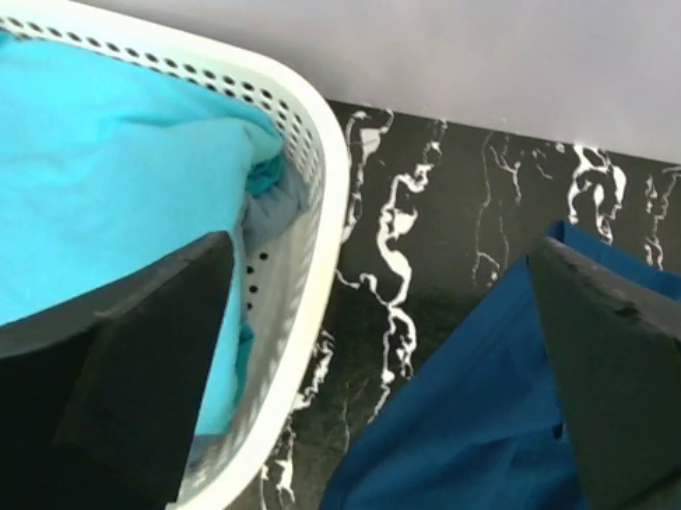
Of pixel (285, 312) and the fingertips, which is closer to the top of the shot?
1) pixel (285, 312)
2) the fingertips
2
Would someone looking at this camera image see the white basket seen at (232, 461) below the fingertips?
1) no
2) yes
2
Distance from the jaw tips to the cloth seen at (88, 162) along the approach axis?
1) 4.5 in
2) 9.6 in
1
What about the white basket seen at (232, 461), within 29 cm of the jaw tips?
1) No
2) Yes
2
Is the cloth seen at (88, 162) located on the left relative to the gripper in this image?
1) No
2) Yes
2
